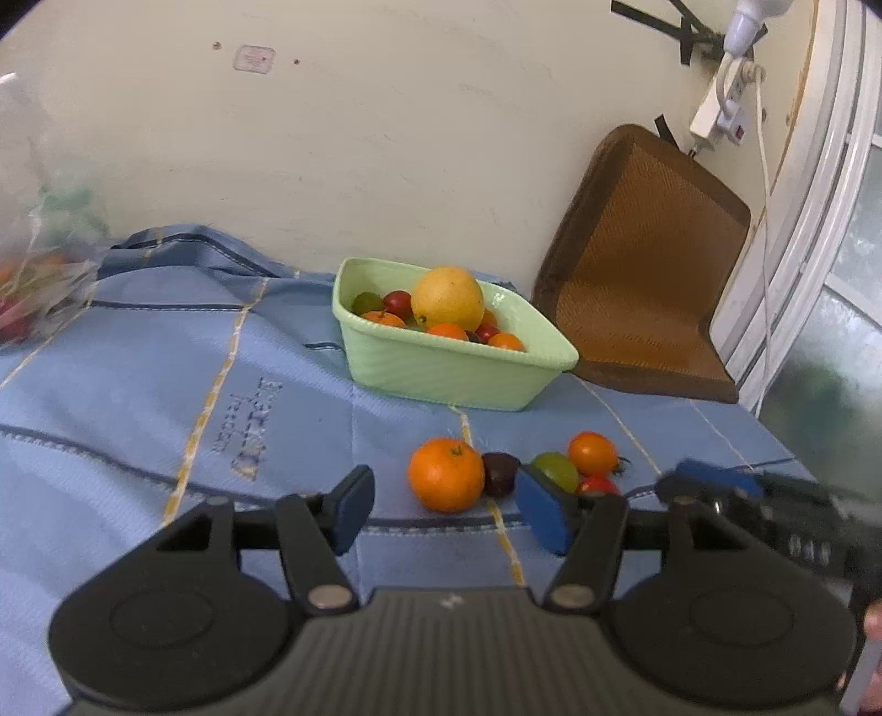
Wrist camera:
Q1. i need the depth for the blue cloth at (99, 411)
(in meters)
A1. 0.161m

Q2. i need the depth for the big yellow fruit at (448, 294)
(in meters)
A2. 0.324m

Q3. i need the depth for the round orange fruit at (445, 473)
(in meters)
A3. 0.184m

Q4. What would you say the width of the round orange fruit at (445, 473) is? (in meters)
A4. 0.036m

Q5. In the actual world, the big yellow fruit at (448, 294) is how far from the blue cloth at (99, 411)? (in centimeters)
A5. 26.3cm

